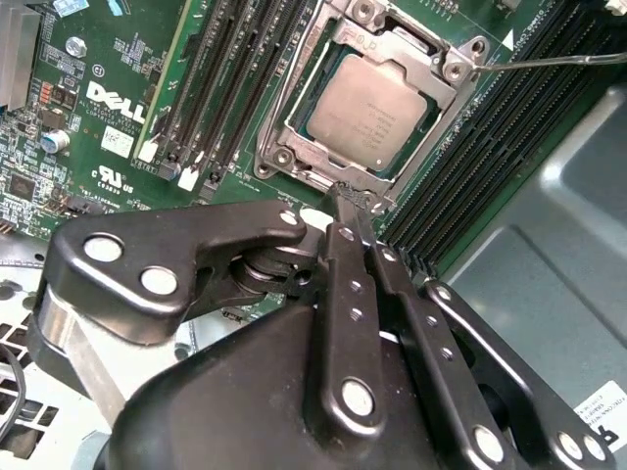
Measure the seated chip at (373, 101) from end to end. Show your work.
Actual span ≈ 4.4 cm
Edges: (340, 154), (397, 65)
Apparent span = √((397 - 340)² + (154 - 65)²) = 106 px
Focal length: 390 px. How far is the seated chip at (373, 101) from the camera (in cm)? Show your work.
Distance = focal length × actual span / apparent span = 390 × 4.4 / 106 = 16.2 cm
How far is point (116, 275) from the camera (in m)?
0.068
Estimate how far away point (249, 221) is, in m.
0.105
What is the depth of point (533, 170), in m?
0.194
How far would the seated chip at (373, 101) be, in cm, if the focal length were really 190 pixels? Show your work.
Distance = focal length × actual span / apparent span = 190 × 4.4 / 106 = 7.9 cm
